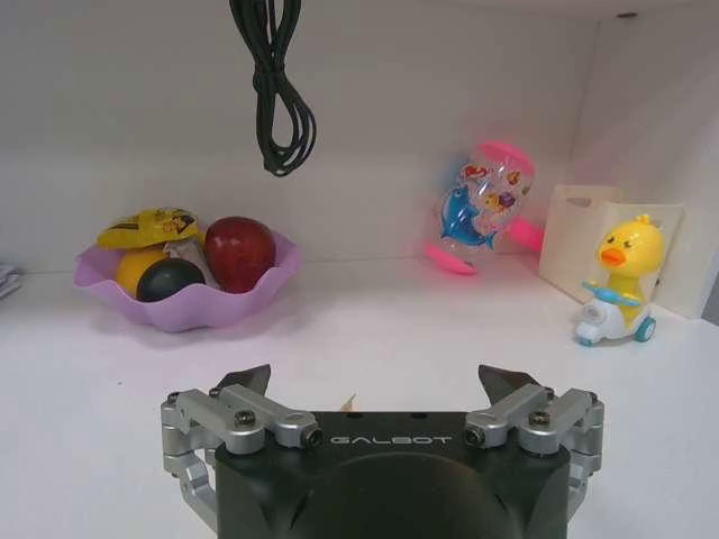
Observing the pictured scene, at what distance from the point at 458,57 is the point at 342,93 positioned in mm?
156

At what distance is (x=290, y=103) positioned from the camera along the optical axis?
0.996 ft

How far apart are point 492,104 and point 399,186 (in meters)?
0.164

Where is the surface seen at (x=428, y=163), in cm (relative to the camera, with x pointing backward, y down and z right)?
(-59.0, -14.7, 10.0)

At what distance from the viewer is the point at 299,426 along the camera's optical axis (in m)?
0.122

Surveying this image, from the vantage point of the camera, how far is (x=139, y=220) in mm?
433

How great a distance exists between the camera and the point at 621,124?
0.556m

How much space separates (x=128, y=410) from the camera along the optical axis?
30.4cm

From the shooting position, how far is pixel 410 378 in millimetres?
358

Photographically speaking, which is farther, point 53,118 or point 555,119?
point 555,119

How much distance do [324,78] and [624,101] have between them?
378mm

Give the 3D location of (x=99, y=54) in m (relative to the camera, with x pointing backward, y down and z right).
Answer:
(-0.453, -0.228, -0.264)

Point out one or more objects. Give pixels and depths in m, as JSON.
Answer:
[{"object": "purple fruit bowl", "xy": [185, 294], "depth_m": 0.351}]

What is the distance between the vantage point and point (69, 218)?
503 mm

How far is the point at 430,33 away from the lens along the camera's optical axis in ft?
1.732

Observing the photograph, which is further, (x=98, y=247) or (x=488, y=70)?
(x=488, y=70)

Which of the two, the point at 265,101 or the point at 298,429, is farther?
the point at 265,101

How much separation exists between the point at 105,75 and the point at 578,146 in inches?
23.94
